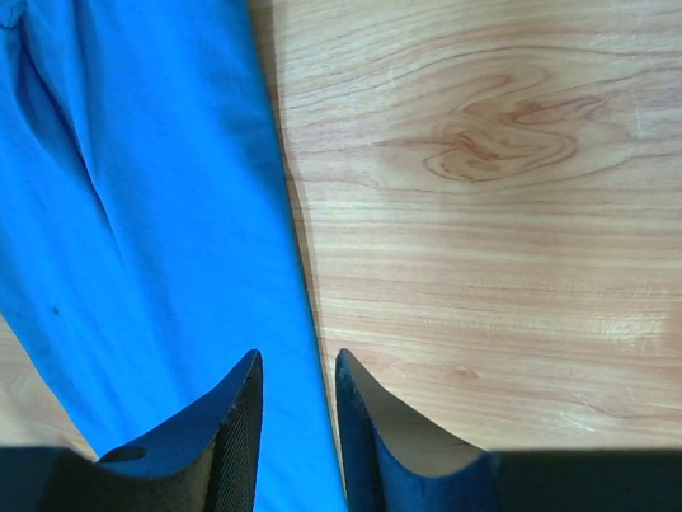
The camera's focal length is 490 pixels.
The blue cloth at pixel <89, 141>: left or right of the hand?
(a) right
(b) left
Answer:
b
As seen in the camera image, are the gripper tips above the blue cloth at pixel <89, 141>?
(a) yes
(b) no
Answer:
b
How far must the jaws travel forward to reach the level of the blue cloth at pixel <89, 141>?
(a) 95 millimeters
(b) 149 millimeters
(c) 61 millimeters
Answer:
a
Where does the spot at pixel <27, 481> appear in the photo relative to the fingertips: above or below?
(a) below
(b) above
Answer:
a
